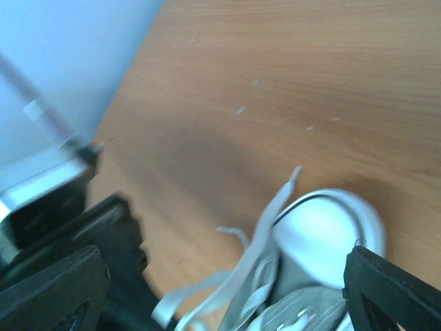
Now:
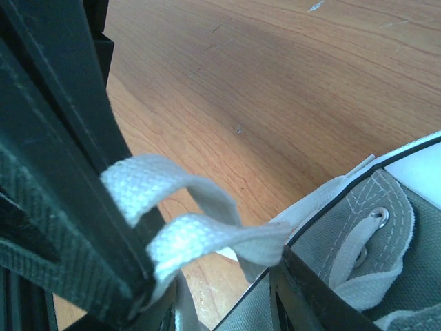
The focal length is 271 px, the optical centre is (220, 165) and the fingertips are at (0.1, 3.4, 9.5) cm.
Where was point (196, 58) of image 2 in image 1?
[177, 158]
